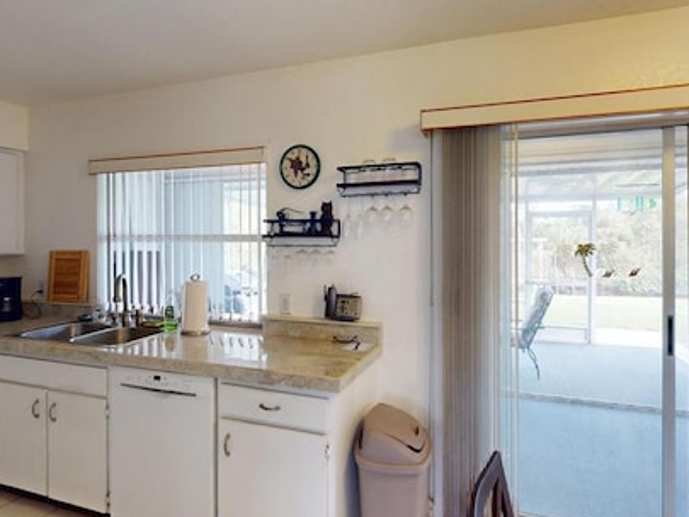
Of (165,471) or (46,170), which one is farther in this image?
(46,170)

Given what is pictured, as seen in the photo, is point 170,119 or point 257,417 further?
point 170,119

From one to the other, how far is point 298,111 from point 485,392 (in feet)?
5.77

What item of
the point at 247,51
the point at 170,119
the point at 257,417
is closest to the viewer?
the point at 257,417

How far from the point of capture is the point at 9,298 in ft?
9.67

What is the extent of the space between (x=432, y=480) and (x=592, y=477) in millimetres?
770

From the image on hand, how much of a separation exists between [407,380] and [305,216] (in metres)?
1.03

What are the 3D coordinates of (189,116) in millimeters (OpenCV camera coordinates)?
(-981, -895, 2852)

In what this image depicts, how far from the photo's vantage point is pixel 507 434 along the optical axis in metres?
2.44

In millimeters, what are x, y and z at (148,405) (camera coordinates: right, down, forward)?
(-929, 693, 2162)

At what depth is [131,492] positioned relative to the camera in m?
2.21

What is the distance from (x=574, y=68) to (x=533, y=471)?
1.97 metres

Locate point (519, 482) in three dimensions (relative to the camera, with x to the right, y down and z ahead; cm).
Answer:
(84, 110, 253)

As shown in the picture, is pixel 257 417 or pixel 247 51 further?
pixel 247 51

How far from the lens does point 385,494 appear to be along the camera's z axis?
204cm

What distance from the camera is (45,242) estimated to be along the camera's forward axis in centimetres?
324

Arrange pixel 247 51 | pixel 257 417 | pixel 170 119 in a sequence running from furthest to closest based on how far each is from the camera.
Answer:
pixel 170 119
pixel 247 51
pixel 257 417

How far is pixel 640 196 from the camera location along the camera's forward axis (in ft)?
7.92

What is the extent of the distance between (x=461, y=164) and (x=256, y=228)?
1200mm

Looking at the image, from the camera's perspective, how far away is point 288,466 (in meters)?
1.99

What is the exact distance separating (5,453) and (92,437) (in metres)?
0.64

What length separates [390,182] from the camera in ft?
8.12

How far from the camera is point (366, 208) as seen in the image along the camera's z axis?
2.59m
